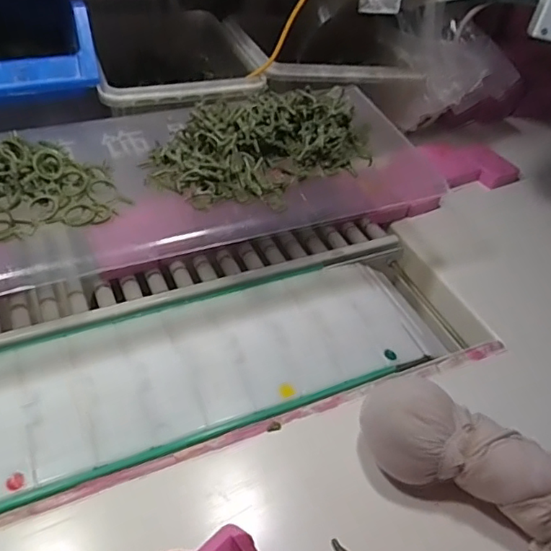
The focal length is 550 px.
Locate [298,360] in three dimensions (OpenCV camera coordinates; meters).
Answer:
(0.017, 0.066, 0.434)

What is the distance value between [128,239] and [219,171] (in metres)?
0.123

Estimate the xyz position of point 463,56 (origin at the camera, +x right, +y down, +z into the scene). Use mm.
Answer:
(207, -242, 602)

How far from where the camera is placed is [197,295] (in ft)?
1.547

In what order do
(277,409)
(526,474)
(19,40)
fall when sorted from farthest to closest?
(19,40) → (277,409) → (526,474)

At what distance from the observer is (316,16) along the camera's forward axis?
0.602 meters

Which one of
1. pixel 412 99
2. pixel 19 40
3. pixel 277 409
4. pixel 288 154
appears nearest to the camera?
pixel 277 409

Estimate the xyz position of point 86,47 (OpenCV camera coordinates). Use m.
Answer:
(-0.162, -0.196, 0.449)

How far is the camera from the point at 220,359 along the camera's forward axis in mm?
422

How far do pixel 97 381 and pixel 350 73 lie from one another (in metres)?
0.386

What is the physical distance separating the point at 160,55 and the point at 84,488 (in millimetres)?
475

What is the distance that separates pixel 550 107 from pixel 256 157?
60.9 centimetres

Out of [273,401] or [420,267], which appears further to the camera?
[420,267]

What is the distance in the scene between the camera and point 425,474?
0.361m

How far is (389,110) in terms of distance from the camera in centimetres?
64.4

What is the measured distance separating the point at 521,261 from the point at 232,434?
20.38 inches

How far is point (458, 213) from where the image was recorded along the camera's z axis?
0.627 m

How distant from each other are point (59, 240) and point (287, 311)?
0.222 metres

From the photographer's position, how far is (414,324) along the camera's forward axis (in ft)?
1.591

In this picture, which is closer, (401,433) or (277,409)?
(401,433)

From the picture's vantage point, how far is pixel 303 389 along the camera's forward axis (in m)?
0.418

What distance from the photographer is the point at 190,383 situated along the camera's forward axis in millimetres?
404
